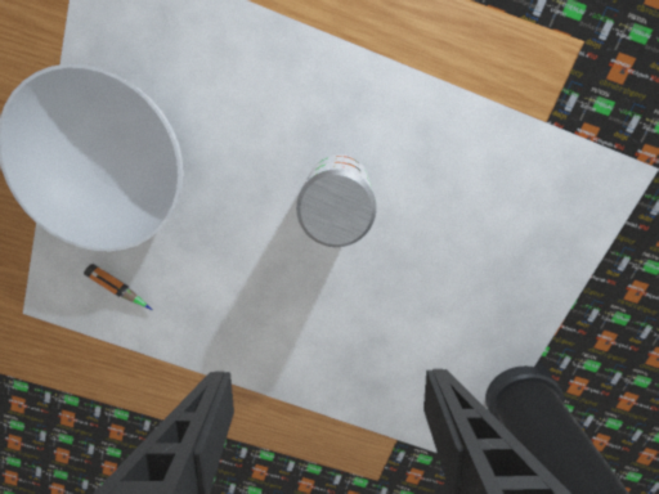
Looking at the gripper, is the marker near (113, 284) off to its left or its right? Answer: Left
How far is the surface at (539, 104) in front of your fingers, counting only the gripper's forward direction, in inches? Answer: 12.8 inches
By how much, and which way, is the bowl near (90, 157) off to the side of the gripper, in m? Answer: 0.255 meters left
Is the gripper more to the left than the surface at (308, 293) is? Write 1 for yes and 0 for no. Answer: 0
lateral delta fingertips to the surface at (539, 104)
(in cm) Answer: 21.5 centimeters right
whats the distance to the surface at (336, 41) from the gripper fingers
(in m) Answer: 0.368 meters
